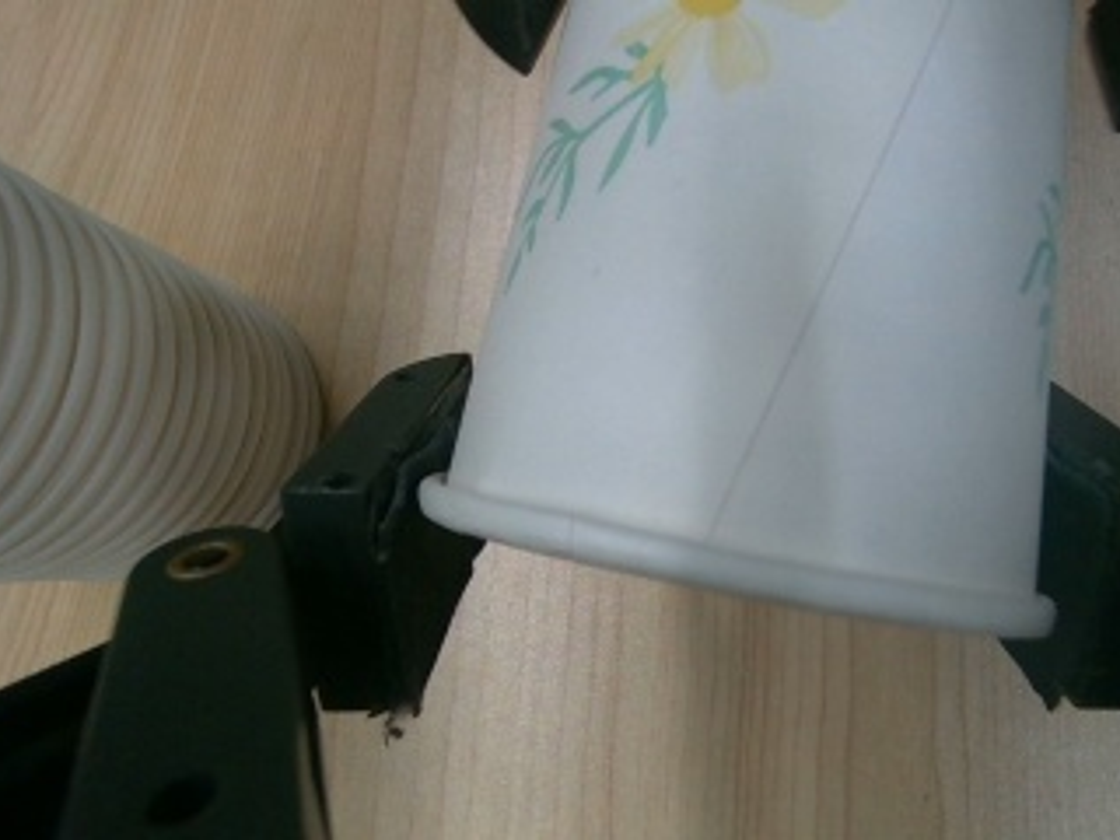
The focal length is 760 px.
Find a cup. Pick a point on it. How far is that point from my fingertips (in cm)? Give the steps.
Where the fingertips would meet: pixel (729, 433), depth ≈ 11.2 cm
Cup: pixel (778, 299), depth ≈ 5.0 cm
Forward = object depth - fingertip depth = 5.0 - 11.2 = -6.2 cm
Right of the fingertips ≈ -0.2 cm
Down from the fingertips ≈ -1.0 cm
Distance = √(forward² + right² + down²) = √((-6.2)² + (-0.2)² + (-1.0)²) = 6.3 cm
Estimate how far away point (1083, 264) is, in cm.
17.0
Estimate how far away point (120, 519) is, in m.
0.14
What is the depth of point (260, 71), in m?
0.21
